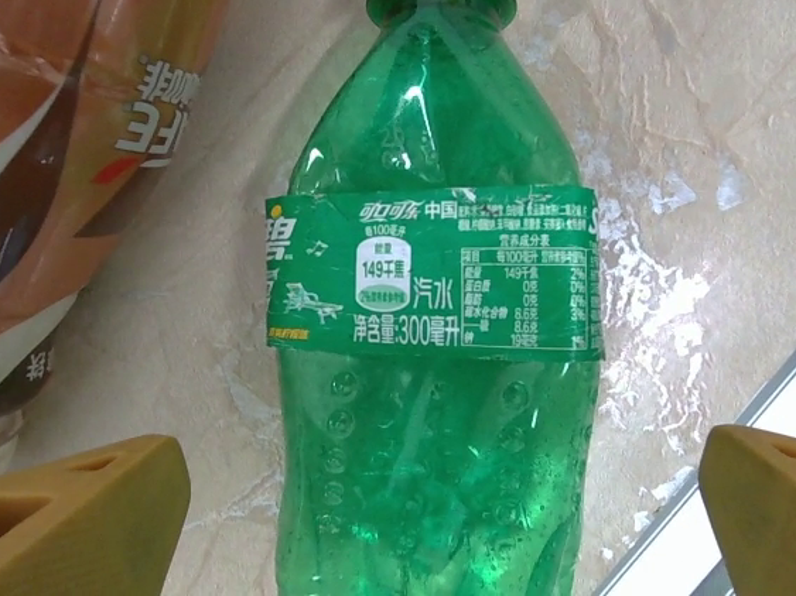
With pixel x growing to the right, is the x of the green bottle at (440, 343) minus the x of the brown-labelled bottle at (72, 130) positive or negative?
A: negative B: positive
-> B
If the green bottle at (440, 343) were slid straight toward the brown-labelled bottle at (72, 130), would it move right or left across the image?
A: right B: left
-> B
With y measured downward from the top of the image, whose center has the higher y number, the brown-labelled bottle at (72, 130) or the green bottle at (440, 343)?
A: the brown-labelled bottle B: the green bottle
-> B
